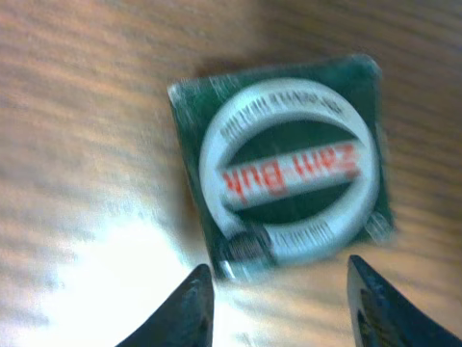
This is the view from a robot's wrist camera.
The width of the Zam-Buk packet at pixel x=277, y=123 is 6.4 centimeters.
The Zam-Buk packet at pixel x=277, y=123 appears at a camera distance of 9.5 centimeters.
